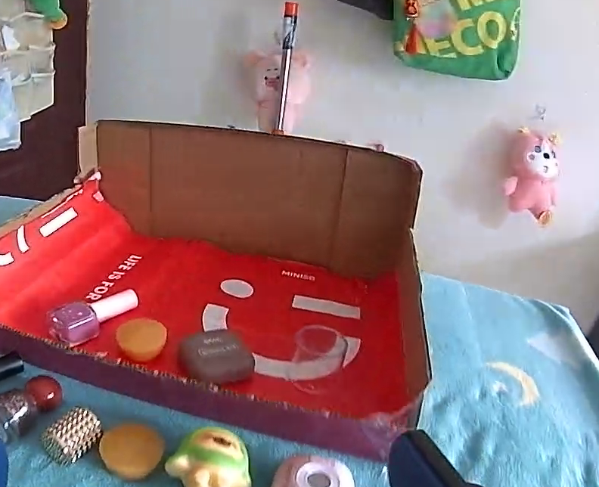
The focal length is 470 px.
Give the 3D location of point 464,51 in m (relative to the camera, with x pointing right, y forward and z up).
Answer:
(0.418, 1.012, 0.467)

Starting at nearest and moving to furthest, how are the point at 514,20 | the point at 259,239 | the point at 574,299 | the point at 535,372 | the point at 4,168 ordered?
the point at 535,372
the point at 259,239
the point at 514,20
the point at 4,168
the point at 574,299

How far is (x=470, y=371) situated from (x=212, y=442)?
253 mm

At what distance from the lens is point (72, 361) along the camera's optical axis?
26.9cm

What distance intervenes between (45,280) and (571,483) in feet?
1.55

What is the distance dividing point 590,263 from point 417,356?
127.1 centimetres

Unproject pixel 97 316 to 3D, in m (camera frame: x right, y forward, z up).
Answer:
(-0.155, 0.329, -0.055)

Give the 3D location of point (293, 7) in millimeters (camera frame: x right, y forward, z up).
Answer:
(12, 1097, 611)

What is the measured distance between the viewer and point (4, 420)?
215mm

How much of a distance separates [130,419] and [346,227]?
296mm

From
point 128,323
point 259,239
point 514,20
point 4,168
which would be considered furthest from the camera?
point 4,168

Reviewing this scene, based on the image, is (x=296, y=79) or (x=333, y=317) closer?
(x=333, y=317)

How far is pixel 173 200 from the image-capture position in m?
0.50

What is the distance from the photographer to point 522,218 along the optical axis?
1252mm

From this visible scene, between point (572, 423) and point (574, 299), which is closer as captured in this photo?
point (572, 423)

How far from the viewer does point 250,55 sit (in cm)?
125.5

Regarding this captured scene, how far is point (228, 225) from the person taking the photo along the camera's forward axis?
0.50 metres

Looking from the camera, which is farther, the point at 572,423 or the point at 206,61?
the point at 206,61

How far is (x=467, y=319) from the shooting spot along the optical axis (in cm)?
46.9

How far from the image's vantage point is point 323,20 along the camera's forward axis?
1188 millimetres

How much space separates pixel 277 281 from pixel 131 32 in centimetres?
121.4

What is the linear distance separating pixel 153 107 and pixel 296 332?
121.2 cm

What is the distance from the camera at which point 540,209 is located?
116.7cm
